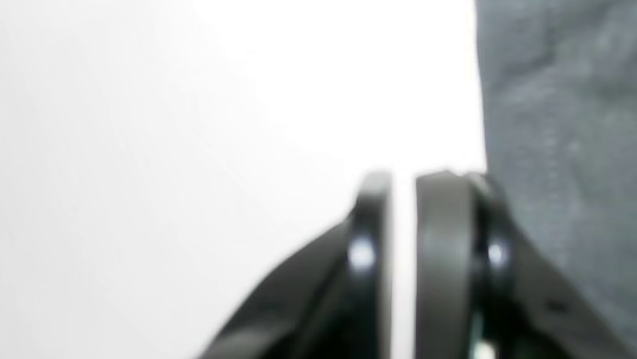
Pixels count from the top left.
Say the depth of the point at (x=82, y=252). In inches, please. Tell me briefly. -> 8.4 in, roughly.
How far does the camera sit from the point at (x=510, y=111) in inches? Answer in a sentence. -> The camera is 6.2 in from the point at (x=510, y=111).
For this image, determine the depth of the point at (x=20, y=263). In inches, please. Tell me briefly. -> Roughly 8.9 in from the viewpoint.
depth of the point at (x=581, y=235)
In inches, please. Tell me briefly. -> 5.8 in from the camera.
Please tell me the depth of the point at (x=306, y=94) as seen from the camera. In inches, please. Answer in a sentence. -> I'd say 7.2 in.
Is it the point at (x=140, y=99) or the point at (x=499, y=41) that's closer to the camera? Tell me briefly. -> Closer: the point at (x=499, y=41)
